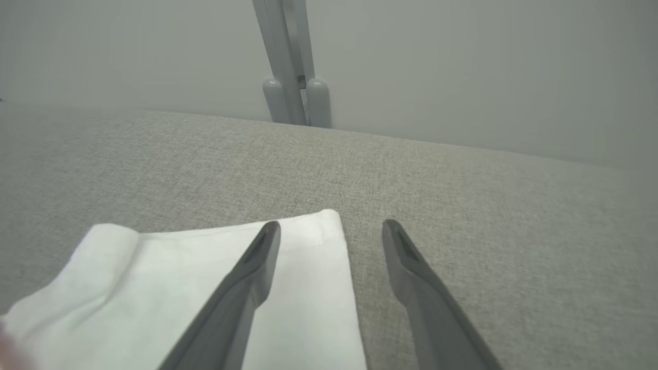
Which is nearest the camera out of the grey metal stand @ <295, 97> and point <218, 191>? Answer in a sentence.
Measured from the camera, the closer of the grey metal stand @ <295, 97> and point <218, 191> is point <218, 191>.
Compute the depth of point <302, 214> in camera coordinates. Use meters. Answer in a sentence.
Seen from the camera, point <302, 214> lies at a depth of 0.133 m.
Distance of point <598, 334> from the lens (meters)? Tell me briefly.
The camera is separated from point <598, 334> by 0.090 m.
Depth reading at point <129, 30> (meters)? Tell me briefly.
From the lens, point <129, 30> is about 0.454 m away.
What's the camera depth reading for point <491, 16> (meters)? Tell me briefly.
The camera is separated from point <491, 16> by 0.285 m.
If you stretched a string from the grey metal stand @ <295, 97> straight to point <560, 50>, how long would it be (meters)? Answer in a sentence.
The estimated distance from point <560, 50> to the grey metal stand @ <295, 97> is 0.384 m.
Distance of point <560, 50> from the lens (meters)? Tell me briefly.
The distance from the camera to point <560, 50> is 0.285 m.
